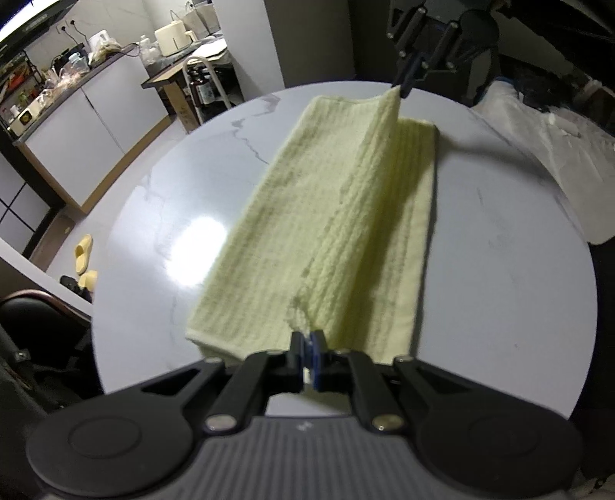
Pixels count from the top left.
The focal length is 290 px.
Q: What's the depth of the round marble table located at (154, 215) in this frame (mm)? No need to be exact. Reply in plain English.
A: Its depth is about 307 millimetres.
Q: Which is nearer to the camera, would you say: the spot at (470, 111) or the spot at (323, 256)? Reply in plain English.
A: Going with the spot at (323, 256).
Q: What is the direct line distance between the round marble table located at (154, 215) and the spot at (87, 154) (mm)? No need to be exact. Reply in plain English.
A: Estimated: 1713 millimetres.
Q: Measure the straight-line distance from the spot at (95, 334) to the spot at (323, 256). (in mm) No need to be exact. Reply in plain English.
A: Best guess: 251 millimetres.
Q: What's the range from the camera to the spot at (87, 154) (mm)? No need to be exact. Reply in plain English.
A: 1327 millimetres, roughly.
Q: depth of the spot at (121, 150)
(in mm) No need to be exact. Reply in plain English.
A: 1559 millimetres.
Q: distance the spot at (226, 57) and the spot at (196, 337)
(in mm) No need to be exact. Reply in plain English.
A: Somewhere around 1261 millimetres.
